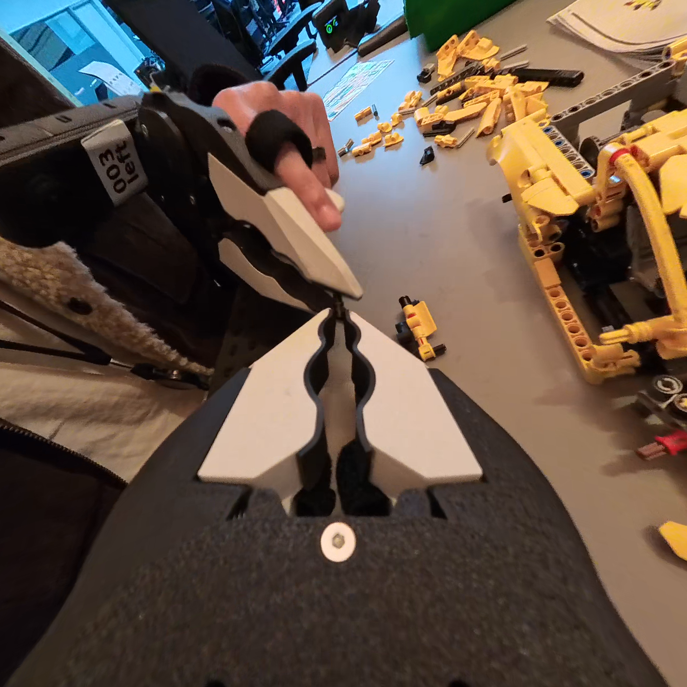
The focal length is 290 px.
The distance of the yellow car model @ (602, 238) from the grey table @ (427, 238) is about 11.6cm.
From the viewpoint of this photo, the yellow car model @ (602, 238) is 14.1cm away.
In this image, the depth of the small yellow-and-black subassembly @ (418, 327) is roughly 18.7cm.
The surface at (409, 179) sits 28.6cm from the camera.
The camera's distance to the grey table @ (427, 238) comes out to 23.6cm.
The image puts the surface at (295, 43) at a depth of 109.0cm.
